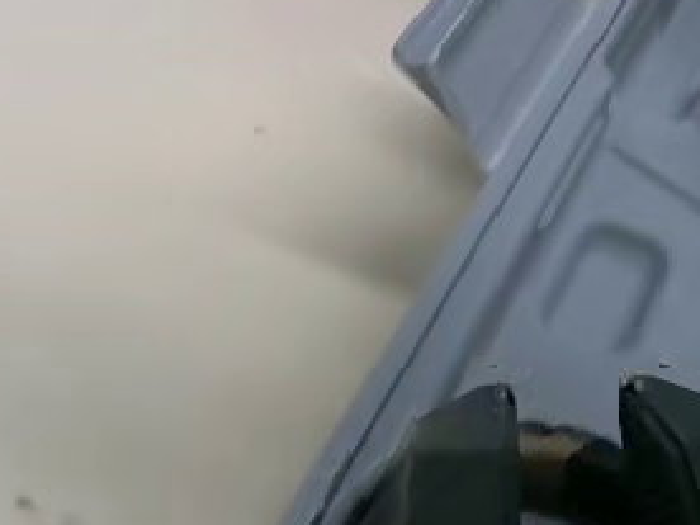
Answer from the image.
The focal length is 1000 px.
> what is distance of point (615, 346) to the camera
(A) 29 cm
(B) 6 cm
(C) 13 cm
(C)
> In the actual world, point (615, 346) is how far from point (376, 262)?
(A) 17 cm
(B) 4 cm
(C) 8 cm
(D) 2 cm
(B)
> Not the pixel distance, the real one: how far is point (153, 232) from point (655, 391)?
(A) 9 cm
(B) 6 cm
(A)
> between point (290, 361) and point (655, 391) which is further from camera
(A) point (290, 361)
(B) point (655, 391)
(A)
